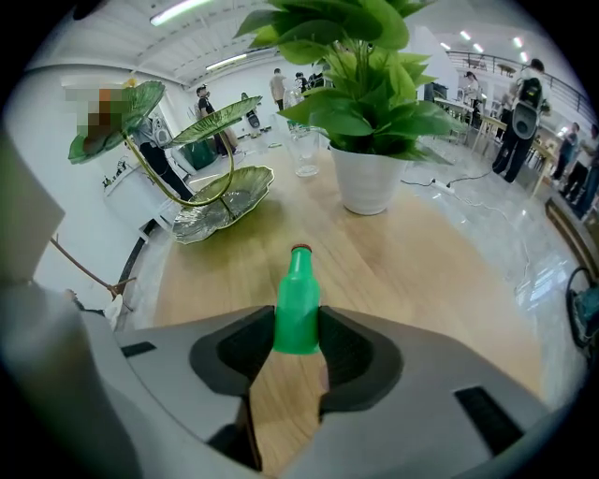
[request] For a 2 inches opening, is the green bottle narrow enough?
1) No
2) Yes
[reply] 2
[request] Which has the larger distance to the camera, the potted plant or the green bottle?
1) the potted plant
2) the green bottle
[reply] 1
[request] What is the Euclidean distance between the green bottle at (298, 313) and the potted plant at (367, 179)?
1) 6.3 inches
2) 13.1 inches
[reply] 1
